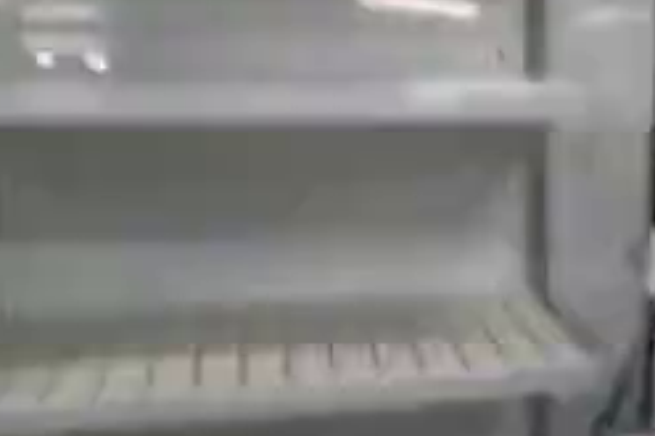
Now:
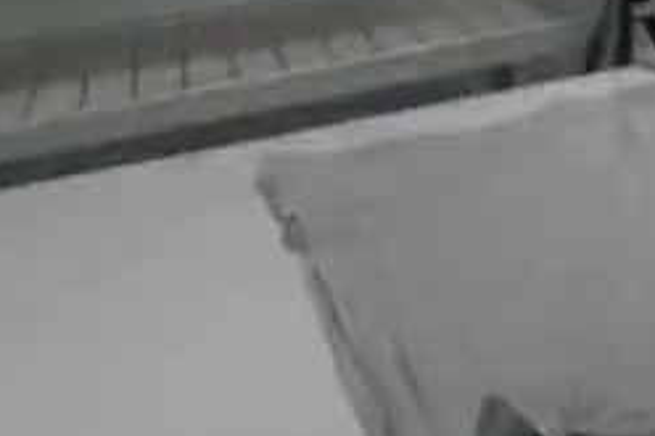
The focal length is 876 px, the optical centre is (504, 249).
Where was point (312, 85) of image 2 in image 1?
[356, 394]
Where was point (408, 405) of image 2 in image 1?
out of view
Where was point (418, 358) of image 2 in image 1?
out of view
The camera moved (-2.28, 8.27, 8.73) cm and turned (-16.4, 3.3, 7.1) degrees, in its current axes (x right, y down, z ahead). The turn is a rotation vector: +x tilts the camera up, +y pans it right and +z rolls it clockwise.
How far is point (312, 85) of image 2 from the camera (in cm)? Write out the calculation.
Match in image 1: (356, 394)
Lens distortion: small
With the camera's turn undone = (356, 394) rotated by (16.4, -3.3, -7.1) degrees = (309, 163)
Shift in y = 163 - 85 = 78 px
Pixels from centre = 163 - 249 = -86 px
Depth = (focal length · move down - pixels from centre · move ahead) / shift = (876 · 8.27 - (-86) · 8.73) / 78 = (7244.52 - (-750.78)) / 78 = 7995.3 / 78 = 102.5 cm
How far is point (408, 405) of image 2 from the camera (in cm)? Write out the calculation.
Match in image 1: out of view, so can't triangulate
Depth by eye ≈ 37.0 cm
